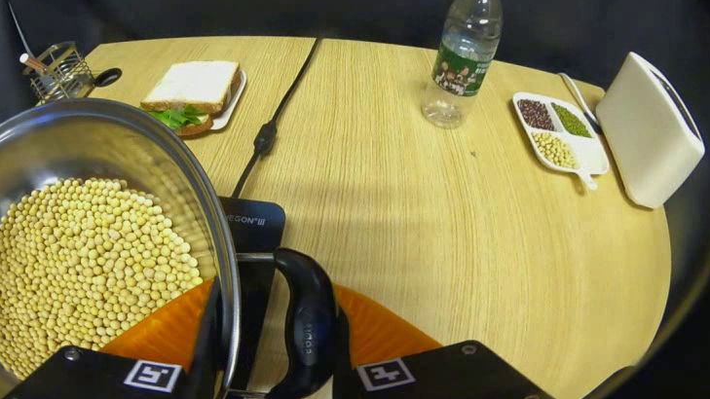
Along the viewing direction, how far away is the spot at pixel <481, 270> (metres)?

Its depth is about 0.291 metres.

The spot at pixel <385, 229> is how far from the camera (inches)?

Roughly 12.1 inches from the viewpoint.

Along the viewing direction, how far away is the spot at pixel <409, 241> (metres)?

Roughly 0.301 metres.

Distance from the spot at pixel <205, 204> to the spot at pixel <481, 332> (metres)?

Around 0.266 metres.

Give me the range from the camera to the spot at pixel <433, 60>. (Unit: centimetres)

Maybe 49.0 centimetres.

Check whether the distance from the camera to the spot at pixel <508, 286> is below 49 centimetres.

yes

